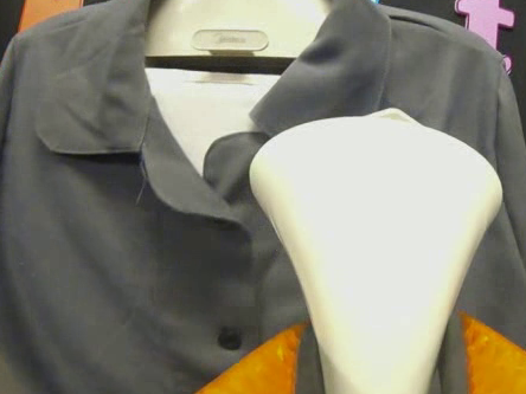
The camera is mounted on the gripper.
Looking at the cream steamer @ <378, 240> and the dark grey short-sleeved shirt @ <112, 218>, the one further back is the dark grey short-sleeved shirt.
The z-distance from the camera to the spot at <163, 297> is 24.3 centimeters.
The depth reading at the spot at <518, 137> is 22.5 centimeters.
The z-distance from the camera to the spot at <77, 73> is 23.7 centimeters.
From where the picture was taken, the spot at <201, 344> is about 24.3 centimeters away.
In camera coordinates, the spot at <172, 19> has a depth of 24.6 centimeters.
